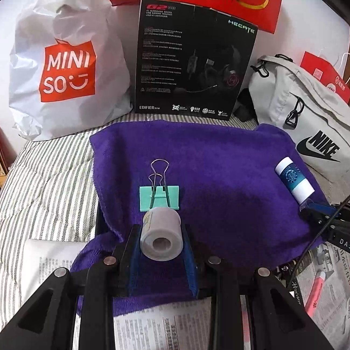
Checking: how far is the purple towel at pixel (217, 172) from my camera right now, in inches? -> Somewhere near 8.9in.
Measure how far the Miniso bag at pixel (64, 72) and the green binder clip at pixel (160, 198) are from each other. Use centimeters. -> Best guess: 20.2cm.
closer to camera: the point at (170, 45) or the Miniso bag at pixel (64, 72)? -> Should be the Miniso bag at pixel (64, 72).
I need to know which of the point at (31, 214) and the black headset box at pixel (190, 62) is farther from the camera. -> The black headset box at pixel (190, 62), by depth.
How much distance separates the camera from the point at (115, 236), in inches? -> It's roughly 4.9in from the lens.
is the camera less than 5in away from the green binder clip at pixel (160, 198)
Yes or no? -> no
